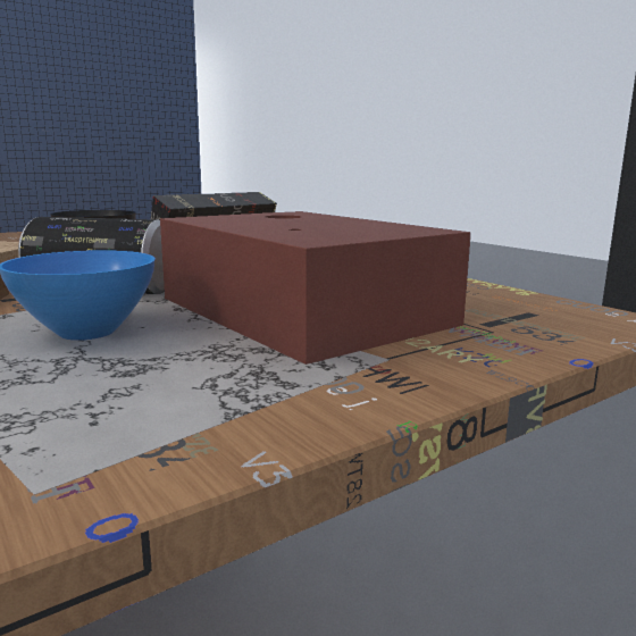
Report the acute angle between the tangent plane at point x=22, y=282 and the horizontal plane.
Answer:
78 degrees
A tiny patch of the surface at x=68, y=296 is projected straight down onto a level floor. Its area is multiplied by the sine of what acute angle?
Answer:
24 degrees
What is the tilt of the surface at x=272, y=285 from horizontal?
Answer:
90 degrees
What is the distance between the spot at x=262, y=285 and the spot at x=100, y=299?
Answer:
4 inches
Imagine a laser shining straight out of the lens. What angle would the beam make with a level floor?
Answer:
15 degrees
